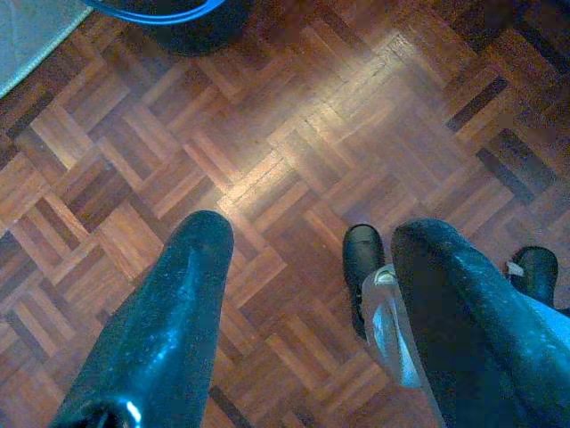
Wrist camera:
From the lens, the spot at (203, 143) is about 67.4 cm away.
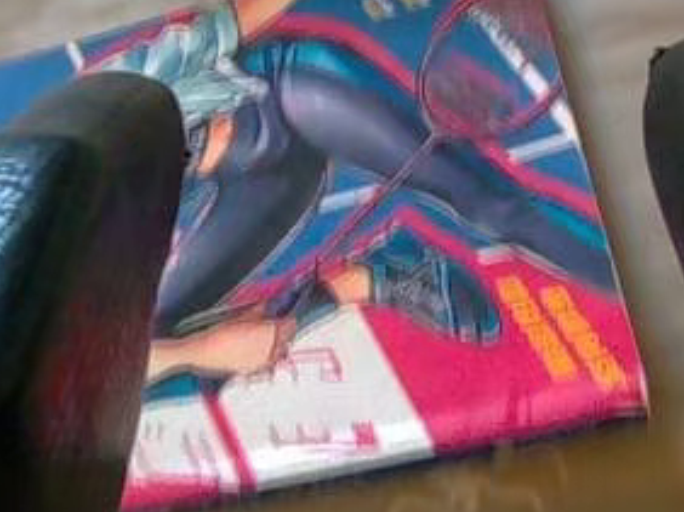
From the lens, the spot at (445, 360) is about 23.9 cm away.
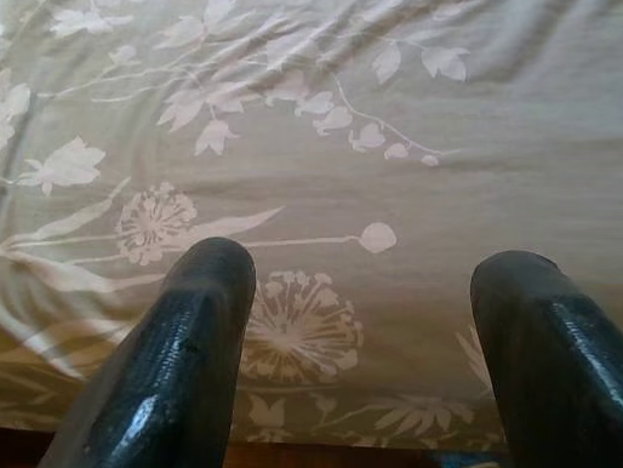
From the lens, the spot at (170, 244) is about 31.9 cm away.
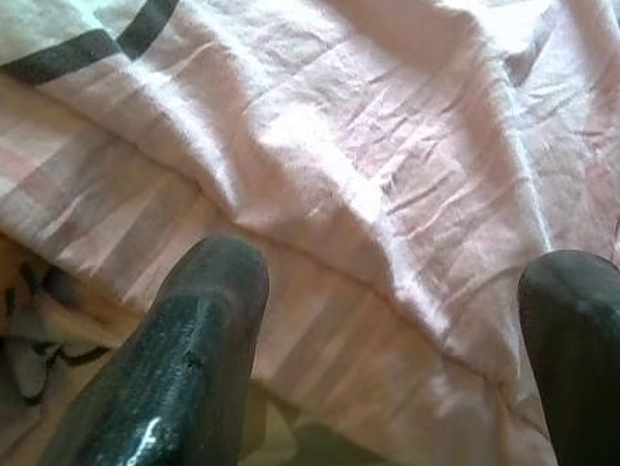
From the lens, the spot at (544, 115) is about 23.6 cm away.
